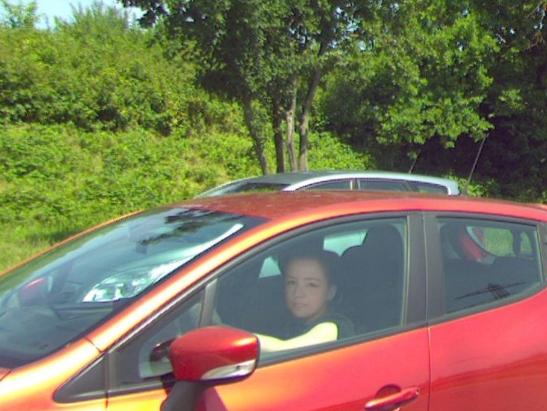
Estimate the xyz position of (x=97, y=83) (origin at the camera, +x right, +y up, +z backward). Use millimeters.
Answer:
(-4622, 3200, -23173)

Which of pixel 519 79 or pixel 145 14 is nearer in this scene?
pixel 145 14

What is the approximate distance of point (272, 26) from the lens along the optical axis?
12.4m

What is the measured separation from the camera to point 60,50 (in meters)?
24.7

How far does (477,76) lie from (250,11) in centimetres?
1451

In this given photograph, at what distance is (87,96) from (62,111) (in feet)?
2.92

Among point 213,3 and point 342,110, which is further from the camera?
point 342,110

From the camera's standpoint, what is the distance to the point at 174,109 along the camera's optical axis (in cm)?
2406

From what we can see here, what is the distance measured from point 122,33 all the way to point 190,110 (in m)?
4.38

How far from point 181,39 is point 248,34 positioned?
119 cm

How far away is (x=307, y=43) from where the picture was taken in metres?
12.5

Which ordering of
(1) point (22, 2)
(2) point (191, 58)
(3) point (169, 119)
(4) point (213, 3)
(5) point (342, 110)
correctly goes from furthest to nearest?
(5) point (342, 110) > (1) point (22, 2) > (3) point (169, 119) > (2) point (191, 58) > (4) point (213, 3)

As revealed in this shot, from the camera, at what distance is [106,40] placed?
82.8ft

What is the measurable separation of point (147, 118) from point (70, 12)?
551cm

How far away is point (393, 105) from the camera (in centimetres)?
2509

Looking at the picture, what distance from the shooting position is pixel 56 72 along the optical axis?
23.5m

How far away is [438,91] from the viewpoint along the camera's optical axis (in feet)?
80.6

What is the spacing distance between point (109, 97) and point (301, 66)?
450 inches

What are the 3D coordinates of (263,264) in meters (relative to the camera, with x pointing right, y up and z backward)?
(-0.03, -0.27, -3.98)

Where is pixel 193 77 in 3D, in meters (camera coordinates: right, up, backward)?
(-1.16, 1.88, -12.72)

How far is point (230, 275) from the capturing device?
4038 mm

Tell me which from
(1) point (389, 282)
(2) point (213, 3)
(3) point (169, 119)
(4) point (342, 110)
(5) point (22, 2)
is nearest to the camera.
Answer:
(1) point (389, 282)
